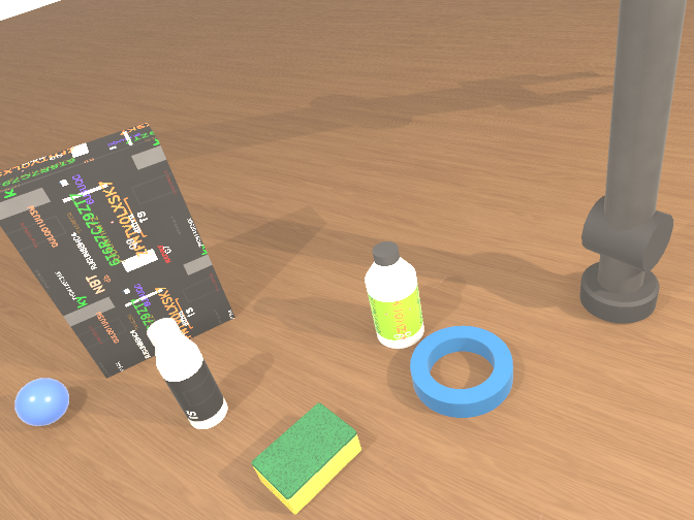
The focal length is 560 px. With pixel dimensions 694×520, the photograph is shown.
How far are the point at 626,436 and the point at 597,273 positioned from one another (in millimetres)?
213

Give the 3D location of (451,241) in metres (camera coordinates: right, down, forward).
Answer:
(0.160, -0.028, 0.845)

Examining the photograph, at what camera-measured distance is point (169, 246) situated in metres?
0.704

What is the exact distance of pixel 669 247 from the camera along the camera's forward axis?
0.743 metres

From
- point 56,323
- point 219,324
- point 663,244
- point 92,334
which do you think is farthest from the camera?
point 56,323

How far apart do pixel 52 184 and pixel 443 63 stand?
109.2 centimetres

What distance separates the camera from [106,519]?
591 millimetres

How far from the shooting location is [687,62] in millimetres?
1188

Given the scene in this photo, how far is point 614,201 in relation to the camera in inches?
22.80

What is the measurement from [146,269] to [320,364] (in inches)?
9.62

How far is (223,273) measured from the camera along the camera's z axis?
89.1cm

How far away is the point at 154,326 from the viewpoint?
59.4cm

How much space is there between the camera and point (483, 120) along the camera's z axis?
1.146m

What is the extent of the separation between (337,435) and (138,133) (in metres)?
0.402

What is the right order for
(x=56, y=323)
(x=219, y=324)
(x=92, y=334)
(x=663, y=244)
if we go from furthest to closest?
1. (x=56, y=323)
2. (x=219, y=324)
3. (x=92, y=334)
4. (x=663, y=244)

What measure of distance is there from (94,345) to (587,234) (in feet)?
2.015

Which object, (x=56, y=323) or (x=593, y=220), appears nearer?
(x=593, y=220)

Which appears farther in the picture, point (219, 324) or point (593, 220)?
point (219, 324)

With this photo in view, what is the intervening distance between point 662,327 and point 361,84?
1007 millimetres

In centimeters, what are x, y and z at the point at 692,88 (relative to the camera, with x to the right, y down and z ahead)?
(69.8, -34.8, 109.0)

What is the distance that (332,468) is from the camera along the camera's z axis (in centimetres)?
56.5

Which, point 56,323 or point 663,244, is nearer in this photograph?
point 663,244

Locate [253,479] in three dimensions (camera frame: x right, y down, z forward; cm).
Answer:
(-9.7, 22.9, 59.3)
